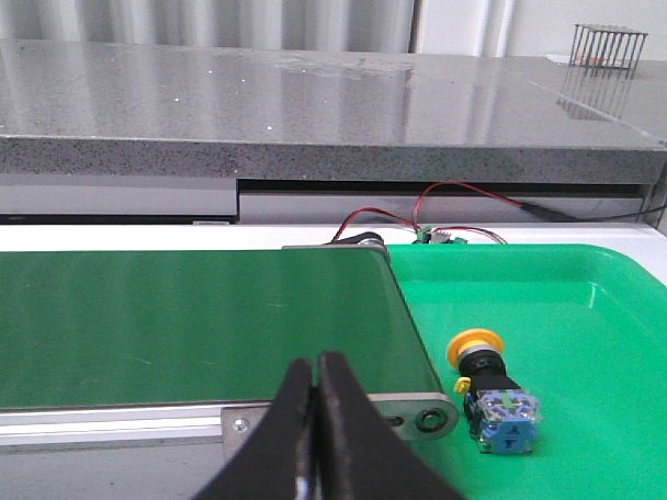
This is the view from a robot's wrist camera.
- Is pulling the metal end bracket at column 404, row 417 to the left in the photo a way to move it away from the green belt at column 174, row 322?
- no
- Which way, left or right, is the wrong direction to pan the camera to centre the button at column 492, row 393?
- left
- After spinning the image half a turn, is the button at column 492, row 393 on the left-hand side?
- yes
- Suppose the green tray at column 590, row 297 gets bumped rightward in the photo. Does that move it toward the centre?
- no
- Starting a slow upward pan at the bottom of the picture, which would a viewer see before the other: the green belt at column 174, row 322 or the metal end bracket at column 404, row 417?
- the metal end bracket
